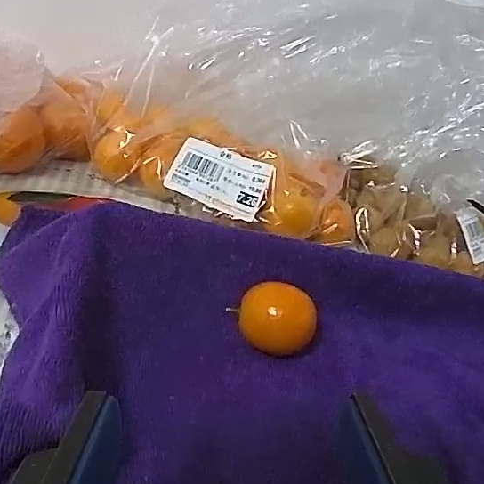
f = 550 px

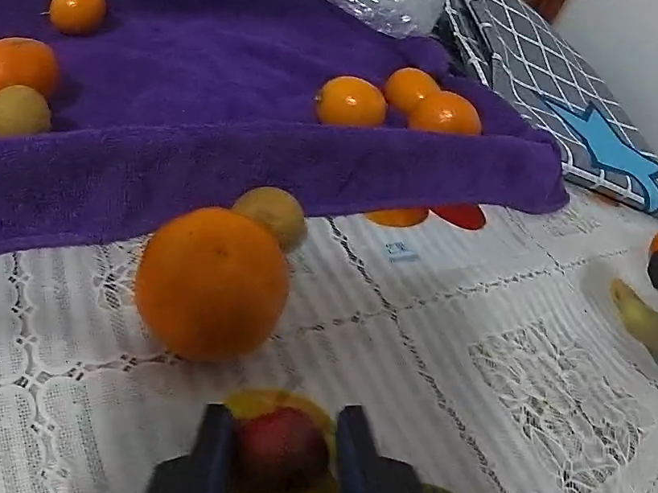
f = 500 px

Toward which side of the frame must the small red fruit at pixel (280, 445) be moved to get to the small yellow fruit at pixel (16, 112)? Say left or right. left
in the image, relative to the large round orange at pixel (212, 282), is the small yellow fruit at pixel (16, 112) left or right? left
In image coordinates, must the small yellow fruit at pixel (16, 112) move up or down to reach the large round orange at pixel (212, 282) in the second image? down
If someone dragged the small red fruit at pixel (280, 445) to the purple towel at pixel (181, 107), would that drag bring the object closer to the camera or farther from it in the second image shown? farther
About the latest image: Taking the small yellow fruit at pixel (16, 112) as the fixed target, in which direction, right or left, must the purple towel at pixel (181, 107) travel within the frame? left
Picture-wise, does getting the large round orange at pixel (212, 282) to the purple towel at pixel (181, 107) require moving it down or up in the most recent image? up
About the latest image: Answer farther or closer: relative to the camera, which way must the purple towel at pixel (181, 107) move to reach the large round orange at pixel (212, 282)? closer
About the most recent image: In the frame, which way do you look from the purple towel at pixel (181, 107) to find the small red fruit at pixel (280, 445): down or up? down
